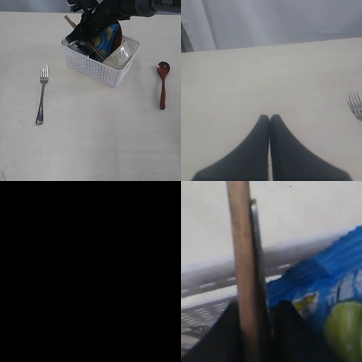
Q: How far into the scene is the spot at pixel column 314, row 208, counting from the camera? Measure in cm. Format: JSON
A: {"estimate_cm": 20.8}
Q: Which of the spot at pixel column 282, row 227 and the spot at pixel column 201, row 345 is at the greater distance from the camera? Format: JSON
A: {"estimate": "spot at pixel column 282, row 227"}
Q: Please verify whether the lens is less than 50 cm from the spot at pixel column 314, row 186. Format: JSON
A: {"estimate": true}
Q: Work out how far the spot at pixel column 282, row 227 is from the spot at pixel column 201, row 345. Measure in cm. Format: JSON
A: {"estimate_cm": 12.9}
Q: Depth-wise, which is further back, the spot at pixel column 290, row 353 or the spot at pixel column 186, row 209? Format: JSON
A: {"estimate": "spot at pixel column 186, row 209"}
